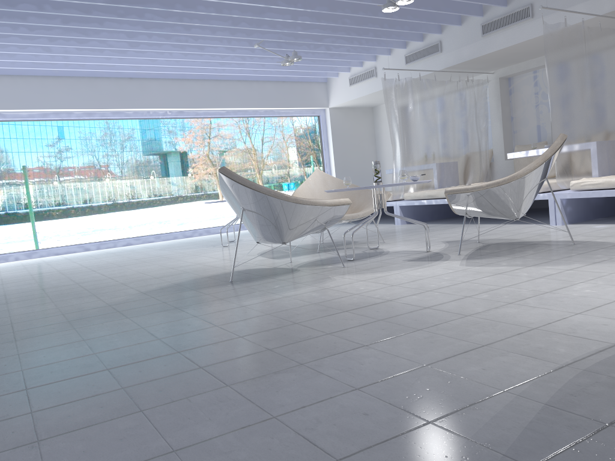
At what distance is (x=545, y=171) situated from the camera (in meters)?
3.52

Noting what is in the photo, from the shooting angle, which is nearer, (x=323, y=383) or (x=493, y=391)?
(x=493, y=391)

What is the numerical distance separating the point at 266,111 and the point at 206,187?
210 cm

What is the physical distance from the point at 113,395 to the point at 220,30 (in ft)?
18.1

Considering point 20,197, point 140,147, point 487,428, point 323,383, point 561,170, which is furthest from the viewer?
point 140,147

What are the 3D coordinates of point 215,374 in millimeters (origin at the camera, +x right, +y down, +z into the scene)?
(-289, 450, 1667)

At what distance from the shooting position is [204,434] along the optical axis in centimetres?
124

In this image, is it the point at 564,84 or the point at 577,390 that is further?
the point at 564,84

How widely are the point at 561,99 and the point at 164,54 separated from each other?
4821 mm

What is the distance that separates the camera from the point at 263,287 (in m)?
3.15

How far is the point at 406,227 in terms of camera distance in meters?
6.27

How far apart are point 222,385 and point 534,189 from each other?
2768mm

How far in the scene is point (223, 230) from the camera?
8.72 metres

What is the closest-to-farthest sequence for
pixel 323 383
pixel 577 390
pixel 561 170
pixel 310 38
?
1. pixel 577 390
2. pixel 323 383
3. pixel 561 170
4. pixel 310 38

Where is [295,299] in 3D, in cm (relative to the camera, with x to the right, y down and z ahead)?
(-6, 35, 272)

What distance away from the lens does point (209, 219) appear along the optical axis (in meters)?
10.3

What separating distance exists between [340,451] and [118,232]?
29.6 ft

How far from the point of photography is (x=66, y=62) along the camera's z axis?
263 inches

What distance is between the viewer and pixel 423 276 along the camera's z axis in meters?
3.00

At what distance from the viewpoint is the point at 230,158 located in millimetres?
10521

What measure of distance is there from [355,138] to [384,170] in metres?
0.83

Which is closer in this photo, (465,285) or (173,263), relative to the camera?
(465,285)

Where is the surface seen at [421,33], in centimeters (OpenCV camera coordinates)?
(158, -273, 740)
